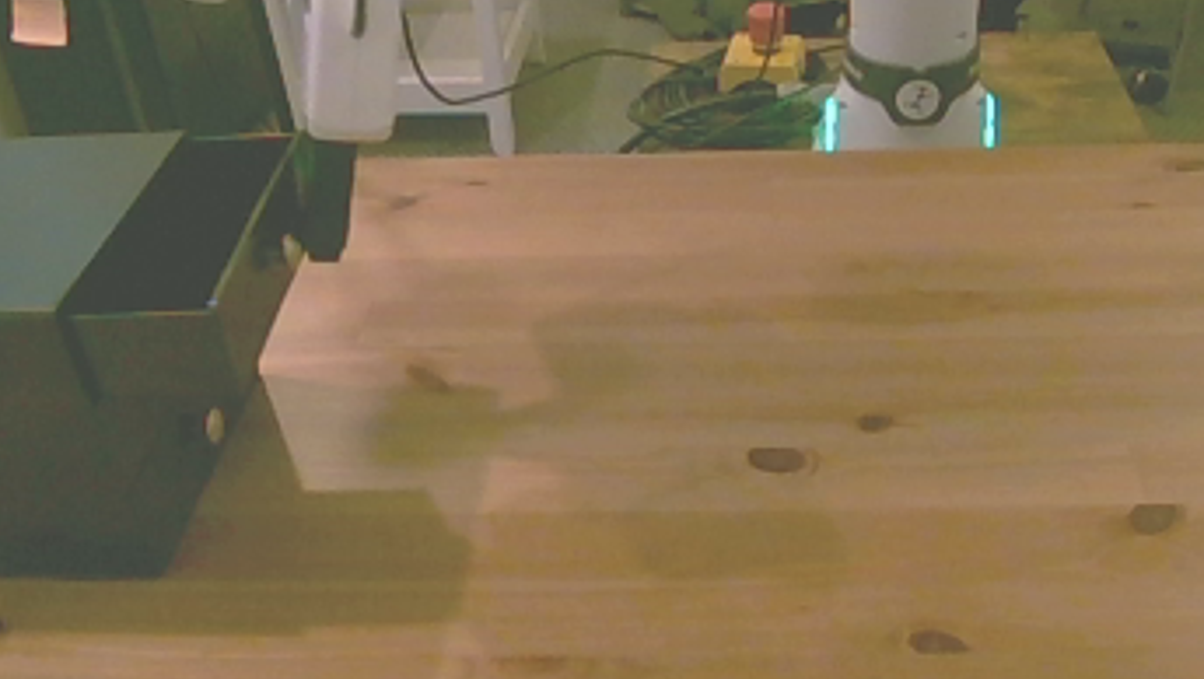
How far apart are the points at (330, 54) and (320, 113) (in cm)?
2.5
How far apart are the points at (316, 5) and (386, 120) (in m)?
0.054
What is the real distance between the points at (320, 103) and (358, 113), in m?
0.016
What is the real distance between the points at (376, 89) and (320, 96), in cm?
2.2
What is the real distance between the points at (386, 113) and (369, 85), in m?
0.014
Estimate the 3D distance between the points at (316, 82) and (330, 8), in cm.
3.0
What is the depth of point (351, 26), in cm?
55.1
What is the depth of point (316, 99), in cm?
55.6
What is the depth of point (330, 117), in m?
0.561
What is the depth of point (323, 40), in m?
0.549
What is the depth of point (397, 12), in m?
0.556
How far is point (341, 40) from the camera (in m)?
0.551
